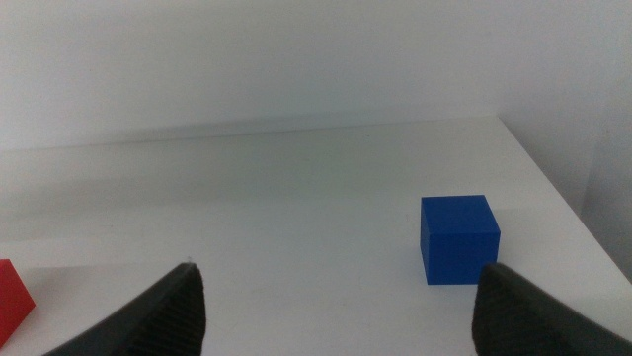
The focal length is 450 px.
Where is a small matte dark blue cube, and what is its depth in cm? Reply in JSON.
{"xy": [459, 226], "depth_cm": 32.9}
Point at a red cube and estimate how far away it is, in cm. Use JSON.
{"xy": [16, 301], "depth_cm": 34.6}
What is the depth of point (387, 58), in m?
0.59
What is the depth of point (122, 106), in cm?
63.5
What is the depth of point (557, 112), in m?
0.62
